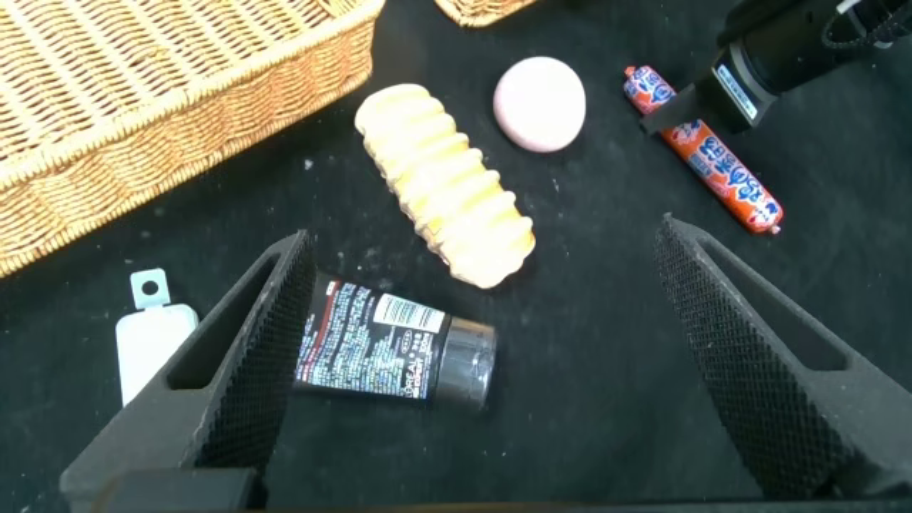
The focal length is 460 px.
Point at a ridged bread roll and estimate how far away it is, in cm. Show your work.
Position in the image: (458, 204)
Edge pixels: (372, 94), (512, 272)
Size in pixels = sqrt((512 - 372)^2 + (272 - 94)^2) = 226 px
Real size ≈ 14.5 cm
Distance = focal length * real size / size in pixels = 460 * 14.5 / 226 = 29.5 cm
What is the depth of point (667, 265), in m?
0.12
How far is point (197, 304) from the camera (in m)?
0.25
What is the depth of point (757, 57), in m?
0.31
